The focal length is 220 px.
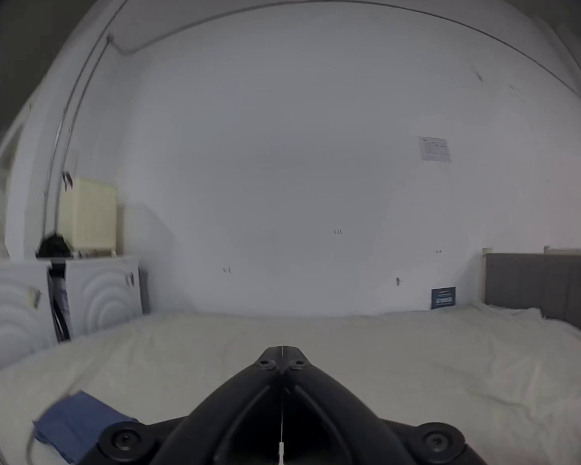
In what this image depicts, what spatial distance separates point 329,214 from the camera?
896 millimetres

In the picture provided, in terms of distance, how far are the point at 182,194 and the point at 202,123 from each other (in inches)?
14.49

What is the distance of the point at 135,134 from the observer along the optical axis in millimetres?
1005

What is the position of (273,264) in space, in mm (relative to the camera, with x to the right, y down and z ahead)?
(-68, 132, 905)

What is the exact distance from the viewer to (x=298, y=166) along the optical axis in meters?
0.919

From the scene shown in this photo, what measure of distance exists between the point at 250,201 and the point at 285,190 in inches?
6.14

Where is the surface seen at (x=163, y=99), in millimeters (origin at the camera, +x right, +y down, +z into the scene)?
(-706, -783, 1006)

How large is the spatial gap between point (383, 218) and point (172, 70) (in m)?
1.444

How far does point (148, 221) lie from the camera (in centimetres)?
96.8

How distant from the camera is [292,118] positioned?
935 mm

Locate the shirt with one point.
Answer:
(76, 424)

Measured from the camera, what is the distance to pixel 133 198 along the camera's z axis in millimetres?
983

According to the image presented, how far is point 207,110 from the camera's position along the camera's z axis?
977mm

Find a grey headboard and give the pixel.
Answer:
(565, 285)

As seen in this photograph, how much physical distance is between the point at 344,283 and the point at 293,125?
715 mm

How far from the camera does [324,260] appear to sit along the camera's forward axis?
34.94 inches
